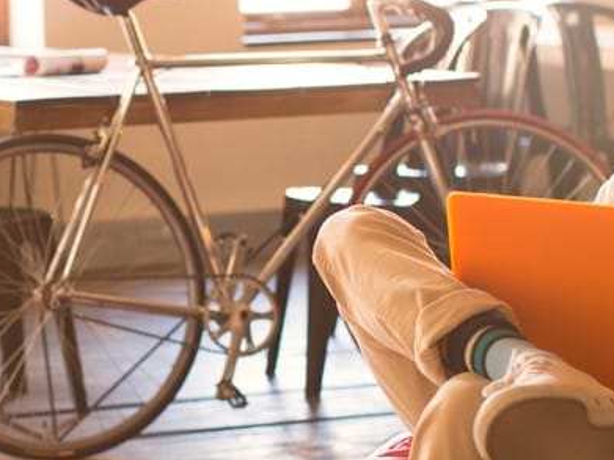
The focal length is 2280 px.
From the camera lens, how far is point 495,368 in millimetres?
2471

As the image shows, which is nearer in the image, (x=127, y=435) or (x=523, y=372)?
(x=523, y=372)

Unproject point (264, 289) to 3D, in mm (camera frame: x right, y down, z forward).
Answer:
(-85, 120, 4585)

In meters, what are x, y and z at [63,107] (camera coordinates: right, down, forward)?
(-0.49, -0.25, 4.62)

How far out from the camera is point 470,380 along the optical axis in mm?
2489

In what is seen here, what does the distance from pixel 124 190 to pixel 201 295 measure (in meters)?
0.26

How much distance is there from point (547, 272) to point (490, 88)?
4.82 metres

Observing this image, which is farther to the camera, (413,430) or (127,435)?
(127,435)

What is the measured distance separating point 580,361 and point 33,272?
6.90 ft

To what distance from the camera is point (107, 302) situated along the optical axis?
4443 millimetres

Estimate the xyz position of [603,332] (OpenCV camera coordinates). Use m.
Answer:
(0.33, 0.11, 2.56)

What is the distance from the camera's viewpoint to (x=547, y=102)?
8201mm

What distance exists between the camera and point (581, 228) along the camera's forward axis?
2.56 m

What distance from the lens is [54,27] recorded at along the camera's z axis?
732 cm

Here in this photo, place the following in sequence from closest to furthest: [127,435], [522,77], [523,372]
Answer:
[523,372], [127,435], [522,77]

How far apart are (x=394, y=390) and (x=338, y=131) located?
531 centimetres

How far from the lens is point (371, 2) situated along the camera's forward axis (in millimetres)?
4836

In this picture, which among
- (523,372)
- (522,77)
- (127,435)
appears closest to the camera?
(523,372)

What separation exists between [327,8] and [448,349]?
561cm

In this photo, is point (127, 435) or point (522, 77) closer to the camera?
point (127, 435)

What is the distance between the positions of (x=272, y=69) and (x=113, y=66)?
0.57 m

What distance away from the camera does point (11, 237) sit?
4636 millimetres

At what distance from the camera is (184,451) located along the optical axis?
4.65 metres
